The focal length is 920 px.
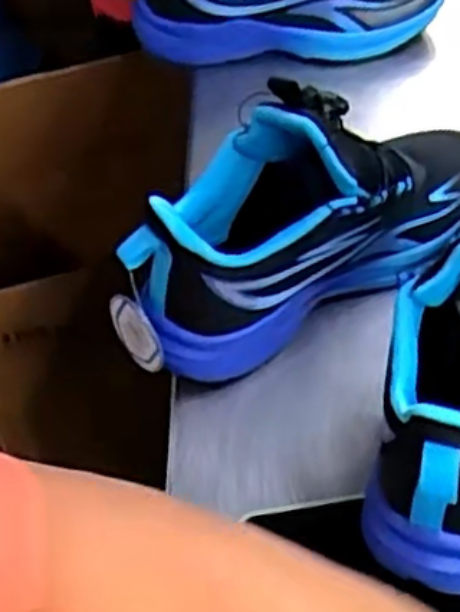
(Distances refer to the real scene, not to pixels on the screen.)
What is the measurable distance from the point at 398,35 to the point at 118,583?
2.055ft

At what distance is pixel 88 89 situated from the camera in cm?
115.7

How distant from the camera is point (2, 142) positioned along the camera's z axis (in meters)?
1.20

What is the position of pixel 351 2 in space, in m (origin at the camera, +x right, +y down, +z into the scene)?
(0.101, -0.253, 0.750)

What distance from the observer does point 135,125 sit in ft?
3.98

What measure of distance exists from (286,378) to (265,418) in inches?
1.20

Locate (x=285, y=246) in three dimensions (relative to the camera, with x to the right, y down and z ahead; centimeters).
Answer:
(3.0, -3.3, 50.0)

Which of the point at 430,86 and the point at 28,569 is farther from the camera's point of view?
the point at 430,86

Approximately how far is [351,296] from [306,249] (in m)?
0.10

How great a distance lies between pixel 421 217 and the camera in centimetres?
57.6

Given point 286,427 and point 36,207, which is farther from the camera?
point 36,207

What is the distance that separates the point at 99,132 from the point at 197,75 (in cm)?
46.8

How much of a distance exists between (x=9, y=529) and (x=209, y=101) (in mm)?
602

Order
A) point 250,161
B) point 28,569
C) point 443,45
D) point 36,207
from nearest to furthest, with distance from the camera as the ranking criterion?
point 28,569 → point 250,161 → point 443,45 → point 36,207

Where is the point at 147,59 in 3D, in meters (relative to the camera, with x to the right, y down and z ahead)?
(-0.103, -0.307, 1.129)

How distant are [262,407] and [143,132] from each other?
74.3cm

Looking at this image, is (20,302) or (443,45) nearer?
(443,45)

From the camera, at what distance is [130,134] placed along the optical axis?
4.014 ft

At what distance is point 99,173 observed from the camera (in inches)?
49.80

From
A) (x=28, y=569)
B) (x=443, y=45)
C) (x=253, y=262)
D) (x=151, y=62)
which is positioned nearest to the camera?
(x=28, y=569)

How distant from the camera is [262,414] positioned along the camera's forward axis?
55.9 centimetres

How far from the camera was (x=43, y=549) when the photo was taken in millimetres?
243

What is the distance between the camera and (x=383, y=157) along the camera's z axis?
55.4 centimetres
